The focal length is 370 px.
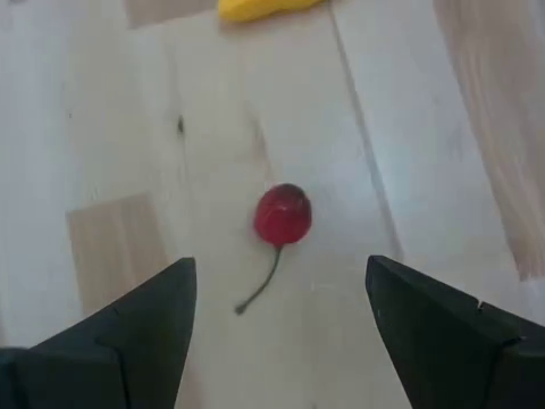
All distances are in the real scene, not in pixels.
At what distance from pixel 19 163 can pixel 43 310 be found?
6.3cm

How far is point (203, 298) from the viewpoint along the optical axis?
147 mm

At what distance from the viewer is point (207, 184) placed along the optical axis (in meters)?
0.153

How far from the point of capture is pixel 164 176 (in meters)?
0.152

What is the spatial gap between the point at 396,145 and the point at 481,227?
4.8cm

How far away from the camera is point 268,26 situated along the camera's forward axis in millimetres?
162

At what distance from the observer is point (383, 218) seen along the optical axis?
15.5cm

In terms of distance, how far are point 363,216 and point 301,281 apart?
0.122ft

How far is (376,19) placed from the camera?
16.5 cm

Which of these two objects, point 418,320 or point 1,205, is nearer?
point 418,320

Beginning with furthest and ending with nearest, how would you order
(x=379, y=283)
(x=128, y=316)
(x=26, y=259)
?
1. (x=26, y=259)
2. (x=379, y=283)
3. (x=128, y=316)

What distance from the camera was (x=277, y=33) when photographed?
16.2cm

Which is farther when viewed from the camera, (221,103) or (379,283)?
(221,103)

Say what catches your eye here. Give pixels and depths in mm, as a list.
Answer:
- red cherry [281, 214]: 134 mm

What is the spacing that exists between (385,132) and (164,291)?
0.119 metres

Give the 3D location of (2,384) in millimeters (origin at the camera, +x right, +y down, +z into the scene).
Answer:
(-26, 17, 33)

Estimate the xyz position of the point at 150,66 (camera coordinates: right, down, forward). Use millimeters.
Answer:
(-54, -61, 158)

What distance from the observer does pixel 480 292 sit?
154 millimetres
